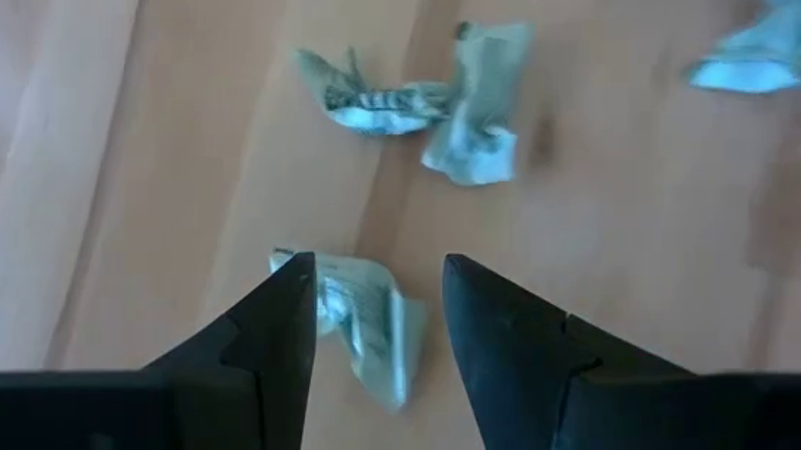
How far are the fingers' ends from the pale green sachet at (378,111) (metres)? No need to be exact. Digits only.
Answer: 0.05
